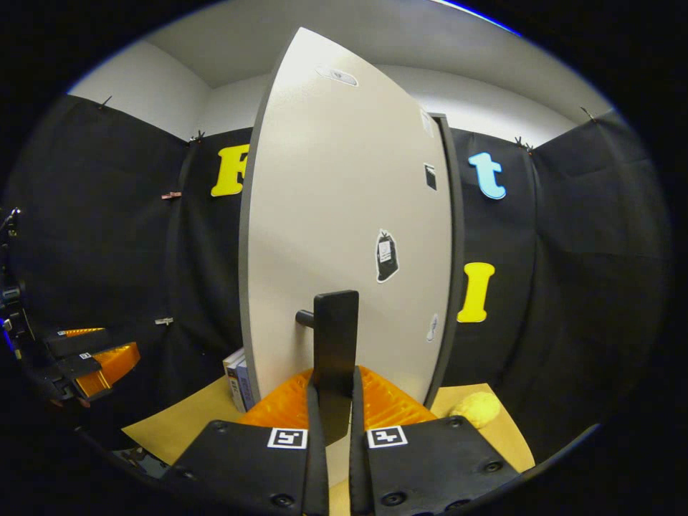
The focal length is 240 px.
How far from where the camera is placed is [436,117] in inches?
13.19

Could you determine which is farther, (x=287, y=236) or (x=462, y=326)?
(x=462, y=326)

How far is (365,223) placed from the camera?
0.181m

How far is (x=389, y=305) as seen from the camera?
8.39 inches

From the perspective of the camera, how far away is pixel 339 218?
6.30 inches

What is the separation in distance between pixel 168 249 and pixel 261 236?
1062mm

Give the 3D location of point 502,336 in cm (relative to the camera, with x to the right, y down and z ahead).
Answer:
(74.9, 40.7, 82.7)

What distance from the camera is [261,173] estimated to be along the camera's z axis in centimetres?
11.7

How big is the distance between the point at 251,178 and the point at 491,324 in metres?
1.087

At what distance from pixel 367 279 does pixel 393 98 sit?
269mm

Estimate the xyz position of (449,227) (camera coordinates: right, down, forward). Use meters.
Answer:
(0.169, -0.056, 0.337)

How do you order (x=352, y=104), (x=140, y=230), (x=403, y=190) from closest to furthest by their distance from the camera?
(x=352, y=104), (x=403, y=190), (x=140, y=230)

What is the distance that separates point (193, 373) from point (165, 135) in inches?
56.99

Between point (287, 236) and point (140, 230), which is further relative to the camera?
point (140, 230)

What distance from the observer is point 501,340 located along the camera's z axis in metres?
0.828

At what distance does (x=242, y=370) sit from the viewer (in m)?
0.508

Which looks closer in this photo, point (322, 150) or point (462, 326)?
point (322, 150)

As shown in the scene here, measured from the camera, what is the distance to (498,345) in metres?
0.829

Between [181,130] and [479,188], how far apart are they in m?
1.563

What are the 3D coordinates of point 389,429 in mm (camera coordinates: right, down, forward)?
(19, 73, 63)

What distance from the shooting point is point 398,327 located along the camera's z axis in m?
0.230

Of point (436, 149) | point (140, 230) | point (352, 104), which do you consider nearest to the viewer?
point (352, 104)

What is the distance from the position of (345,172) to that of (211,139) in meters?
1.171
